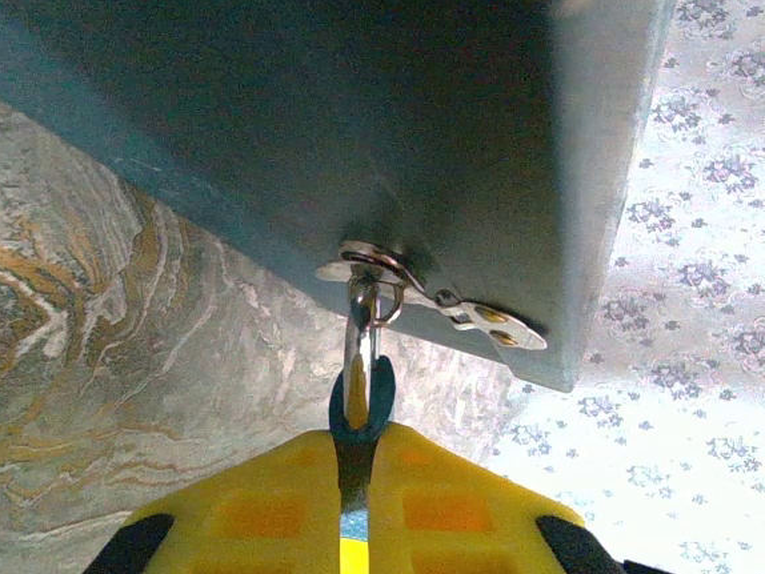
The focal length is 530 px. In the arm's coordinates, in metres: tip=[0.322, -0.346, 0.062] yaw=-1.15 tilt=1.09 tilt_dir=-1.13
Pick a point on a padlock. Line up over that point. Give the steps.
Padlock: at (383, 396)
Going straight down, the gripper lands at: (169, 389)
Gap right in the picture ≈ 0.009 m
Gap up in the picture ≈ 0.010 m
Picture right, in the arm's axes = (cos(yaw), sin(yaw)) = (cos(-1.15), sin(-1.15)) = (0.408, -0.913)
Picture up, in the arm's axes = (-sin(yaw), cos(yaw)) = (0.913, 0.408)
Move = gap right · picture right + gap up · picture up = 0.009 · (0.408, -0.913) + 0.010 · (0.913, 0.408) = (0.013, -0.004) m
Target = tip + move = (0.322, -0.346) + (0.013, -0.004) = (0.335, -0.350) m
Length of the move = √(0.013² + (-0.004)²) = 0.014 m
Already lined up (within 0.02 m)? 0.014 < 0.02, so yes
